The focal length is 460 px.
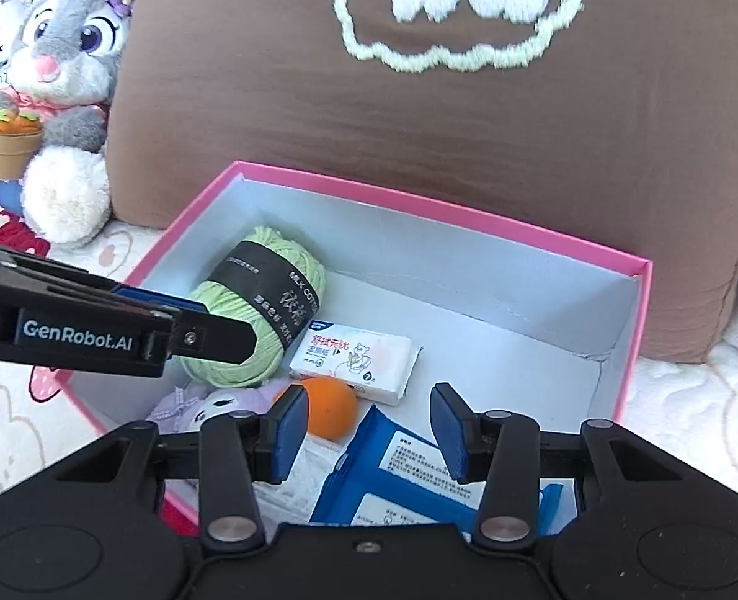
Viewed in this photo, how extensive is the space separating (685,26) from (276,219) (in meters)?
0.307

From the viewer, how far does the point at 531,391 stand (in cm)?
28.4

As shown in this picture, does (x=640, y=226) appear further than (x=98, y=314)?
Yes

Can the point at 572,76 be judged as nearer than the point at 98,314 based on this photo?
No

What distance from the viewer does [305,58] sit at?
274 millimetres

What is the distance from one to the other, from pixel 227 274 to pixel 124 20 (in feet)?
1.399

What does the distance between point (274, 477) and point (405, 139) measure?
0.700ft

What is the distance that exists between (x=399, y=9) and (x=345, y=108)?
0.237ft

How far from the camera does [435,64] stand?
226 mm

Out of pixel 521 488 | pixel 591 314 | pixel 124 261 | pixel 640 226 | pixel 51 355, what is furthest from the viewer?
pixel 124 261

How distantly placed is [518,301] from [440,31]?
0.167 meters

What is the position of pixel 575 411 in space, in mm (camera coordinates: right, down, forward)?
(131, 71, 269)

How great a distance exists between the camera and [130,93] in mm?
399

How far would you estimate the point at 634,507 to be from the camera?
0.187 feet

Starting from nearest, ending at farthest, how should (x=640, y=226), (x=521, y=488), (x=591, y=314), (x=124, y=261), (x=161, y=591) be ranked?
(x=161, y=591) < (x=521, y=488) < (x=640, y=226) < (x=591, y=314) < (x=124, y=261)

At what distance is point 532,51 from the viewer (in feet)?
0.623

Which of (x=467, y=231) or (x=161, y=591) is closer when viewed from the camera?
(x=161, y=591)

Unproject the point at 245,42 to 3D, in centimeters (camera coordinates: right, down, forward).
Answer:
(-9.2, -19.2, 29.8)

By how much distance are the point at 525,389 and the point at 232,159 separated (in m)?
0.275

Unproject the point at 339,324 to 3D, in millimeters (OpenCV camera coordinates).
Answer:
(-22, 18, 348)

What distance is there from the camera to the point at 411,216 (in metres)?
0.269

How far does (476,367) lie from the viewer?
0.994 ft

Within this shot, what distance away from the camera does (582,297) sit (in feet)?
0.795
